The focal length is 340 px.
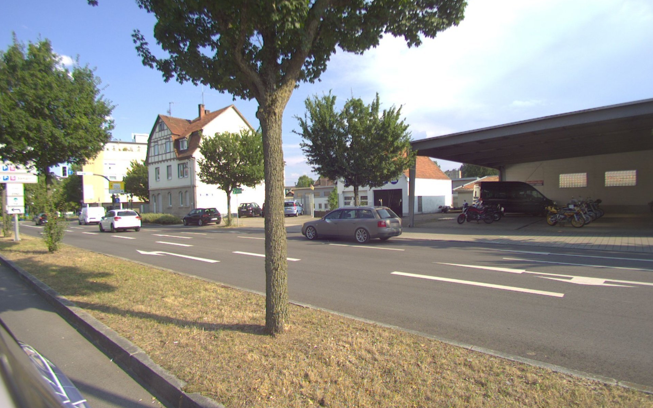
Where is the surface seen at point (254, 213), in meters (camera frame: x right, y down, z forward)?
(-7.50, 0.91, 35.57)

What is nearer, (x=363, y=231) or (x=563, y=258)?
(x=563, y=258)

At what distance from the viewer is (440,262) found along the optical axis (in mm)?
8655

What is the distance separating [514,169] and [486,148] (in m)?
16.2

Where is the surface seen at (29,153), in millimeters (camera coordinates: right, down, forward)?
(-8033, -1335, 9121)

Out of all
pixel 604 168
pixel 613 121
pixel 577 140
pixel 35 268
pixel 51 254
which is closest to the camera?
pixel 35 268

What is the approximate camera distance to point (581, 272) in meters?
7.20

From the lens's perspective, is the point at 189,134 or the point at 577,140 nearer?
the point at 577,140

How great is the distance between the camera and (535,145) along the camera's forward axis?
2267 centimetres

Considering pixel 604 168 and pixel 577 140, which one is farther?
pixel 604 168

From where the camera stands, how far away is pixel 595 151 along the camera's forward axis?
88.3ft

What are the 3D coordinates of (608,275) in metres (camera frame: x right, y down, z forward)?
(5.53, 1.36, 6.78)

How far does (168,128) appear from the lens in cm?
3747

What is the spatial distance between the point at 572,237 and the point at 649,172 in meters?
21.4

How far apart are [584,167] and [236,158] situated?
97.5 ft

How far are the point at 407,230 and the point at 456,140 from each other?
782cm

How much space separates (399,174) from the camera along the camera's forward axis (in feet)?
56.6

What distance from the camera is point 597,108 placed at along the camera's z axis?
14.2m

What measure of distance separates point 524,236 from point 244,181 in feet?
65.5

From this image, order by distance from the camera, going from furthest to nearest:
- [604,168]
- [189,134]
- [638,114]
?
[189,134] → [604,168] → [638,114]

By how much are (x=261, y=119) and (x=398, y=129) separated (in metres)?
13.9

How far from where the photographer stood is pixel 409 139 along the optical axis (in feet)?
58.5

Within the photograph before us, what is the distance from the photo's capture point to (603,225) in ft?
57.4
